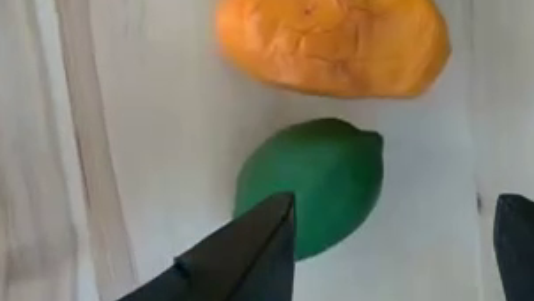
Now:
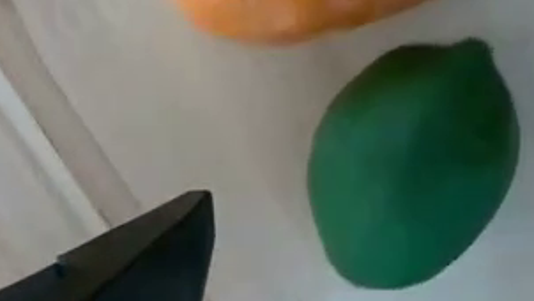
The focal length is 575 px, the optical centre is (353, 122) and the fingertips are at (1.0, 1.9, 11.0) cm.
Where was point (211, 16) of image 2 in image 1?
[240, 54]
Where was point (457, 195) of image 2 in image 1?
[336, 215]
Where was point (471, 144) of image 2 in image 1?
[354, 190]
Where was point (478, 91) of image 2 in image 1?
[369, 163]
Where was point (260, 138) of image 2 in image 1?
[214, 131]
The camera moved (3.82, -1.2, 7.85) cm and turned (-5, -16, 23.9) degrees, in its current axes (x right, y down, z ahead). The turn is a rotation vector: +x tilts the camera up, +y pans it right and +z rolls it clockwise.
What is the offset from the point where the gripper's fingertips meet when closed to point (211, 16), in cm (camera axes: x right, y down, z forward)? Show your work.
Match in image 1: (240, 54)
Lens distortion: small
Without the rotation = (240, 54) rotated by (5, 16, -23.9) degrees = (369, 24)
Disparity in x = 369 − 211 = 158 px
Pixels from centre = 369 − 353 = 16 px
Depth = (focal length × move right − pixels from centre × move ahead) ÷ disparity = (575 × 3.82 − 16 × 7.85) ÷ 158 = (2196.5 − 125.6) ÷ 158 = 2070.9 ÷ 158 = 13.1 cm
Right of the camera = (x − centre x) × depth ÷ focal length = (211 − 353) × 13.1 ÷ 575 = -3.2 cm
Down from the camera = (y − centre y) × depth ÷ focal length = (16 − 122) × 13.1 ÷ 575 = -2.4 cm
From the fingertips = (right, down, depth) − fingertips = (-3.2, -2.4, 13.1) − (1.0, 1.9, 11.0) = (-4.2, -4.3, 2.1) cm
Between the fingers? no
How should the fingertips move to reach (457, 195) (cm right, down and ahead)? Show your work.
Match in image 1: (336, 215)
Lens distortion: small
Without the rotation = (336, 215) rotated by (5, 16, -23.9) degrees = (525, 133)
Disparity in x = 525 − 457 = 68 px
Pixels from centre = 525 − 353 = 172 px
Depth = (focal length × move right − pixels from centre × move ahead) ÷ disparity = (575 × 3.82 − 172 × 7.85) ÷ 68 = (2196.5 − 1350.2) ÷ 68 = 846.3 ÷ 68 = 12.4 cm
Right of the camera = (x − centre x) × depth ÷ focal length = (457 − 353) × 12.4 ÷ 575 = 2.2 cm
Down from the camera = (y − centre y) × depth ÷ focal length = (195 − 122) × 12.4 ÷ 575 = 1.6 cm
From the fingertips = (right, down, depth) − fingertips = (2.2, 1.6, 12.4) − (1.0, 1.9, 11.0) = (1.2, -0.3, 1.4) cm
Between the fingers? no
